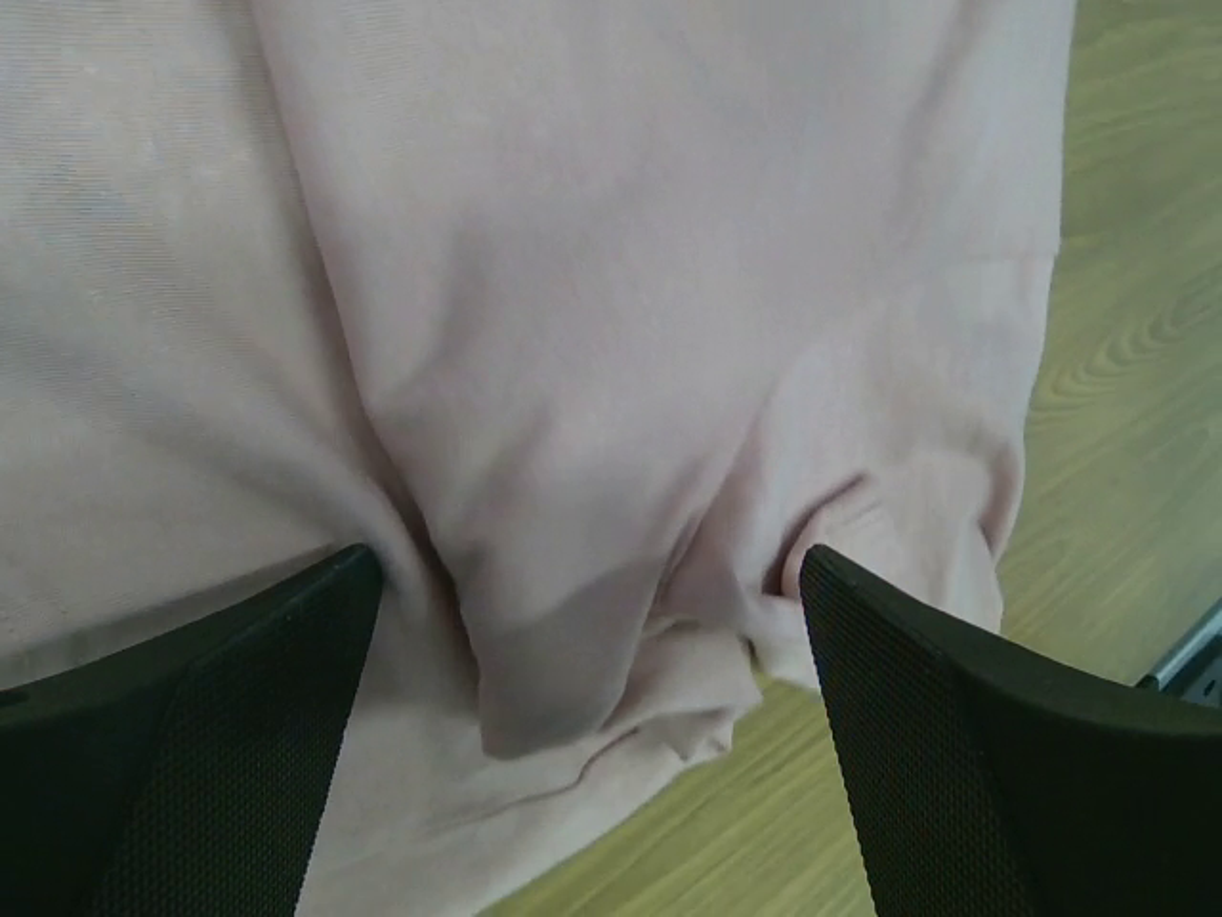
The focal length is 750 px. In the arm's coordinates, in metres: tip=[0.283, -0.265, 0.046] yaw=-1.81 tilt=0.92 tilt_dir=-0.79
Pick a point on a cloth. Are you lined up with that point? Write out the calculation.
Cloth: pixel (583, 306)
Where the gripper would land if it went straight down: (556, 551)
Error right in the picture ≈ 0.012 m
Error up in the picture ≈ 0.052 m
Picture right, in the arm's axes = (cos(yaw), sin(yaw)) = (cos(-1.81), sin(-1.81)) = (-0.237, -0.972)
Picture up, in the arm's axes = (-sin(yaw), cos(yaw)) = (0.972, -0.237)
Move = error right × picture right + error up × picture up = 0.012 × (-0.237, -0.972) + 0.052 × (0.972, -0.237) = (0.048, -0.024) m
Goal = tip + move = (0.283, -0.265) + (0.048, -0.024) = (0.331, -0.289) m
Length of the move = √(0.048² + (-0.024)²) = 0.054 m
Lined up (within 0.02 m)? 0.054 ≥ 0.02, so no
